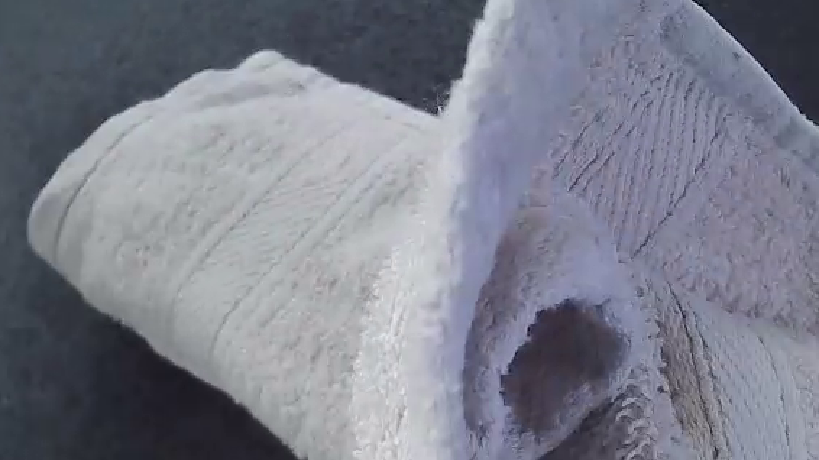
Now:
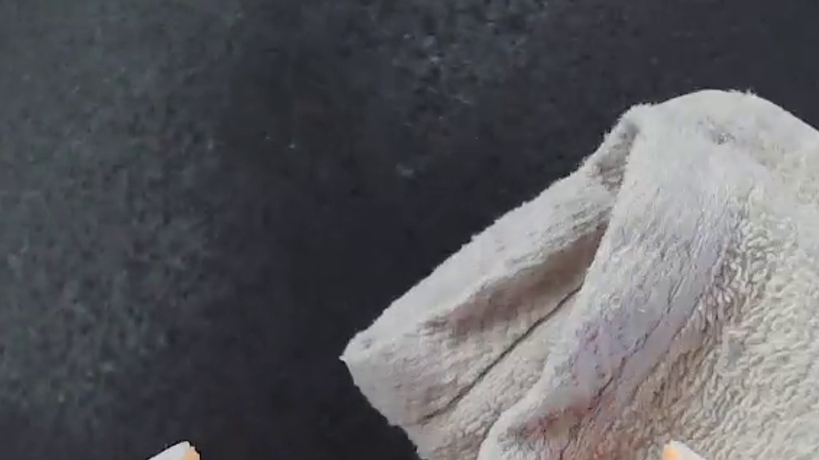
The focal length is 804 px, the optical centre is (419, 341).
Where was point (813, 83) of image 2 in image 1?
[288, 10]
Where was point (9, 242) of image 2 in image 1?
out of view
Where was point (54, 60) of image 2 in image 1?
out of view
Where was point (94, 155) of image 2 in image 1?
out of view
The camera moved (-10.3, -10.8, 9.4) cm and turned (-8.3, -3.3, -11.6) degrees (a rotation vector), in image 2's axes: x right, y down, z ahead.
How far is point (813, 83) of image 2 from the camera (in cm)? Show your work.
Same point in image 1: (288, 10)
Lens distortion: too large to triangulate
Depth by eye ≈ 16.5 cm
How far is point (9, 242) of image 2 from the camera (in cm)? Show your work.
Same point in image 1: out of view, so can't triangulate
Depth by eye ≈ 24.2 cm
